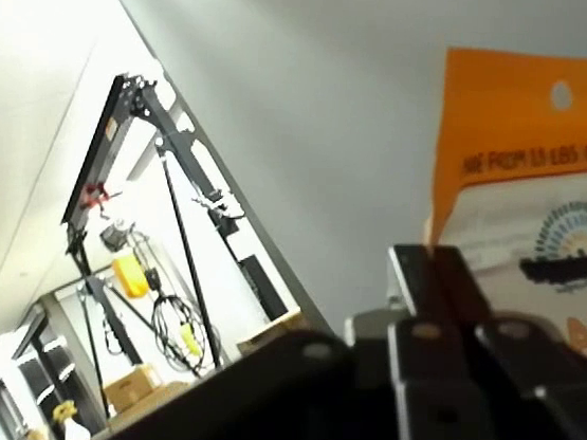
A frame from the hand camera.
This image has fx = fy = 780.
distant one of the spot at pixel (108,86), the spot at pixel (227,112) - The spot at pixel (108,86)
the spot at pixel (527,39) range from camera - 1.5m
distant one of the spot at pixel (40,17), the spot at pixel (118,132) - The spot at pixel (118,132)
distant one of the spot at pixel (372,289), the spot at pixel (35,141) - The spot at pixel (35,141)
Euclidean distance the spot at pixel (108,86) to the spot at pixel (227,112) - 2.2m
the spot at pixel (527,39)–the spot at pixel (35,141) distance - 3.5m
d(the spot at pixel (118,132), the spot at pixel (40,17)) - 1.0m
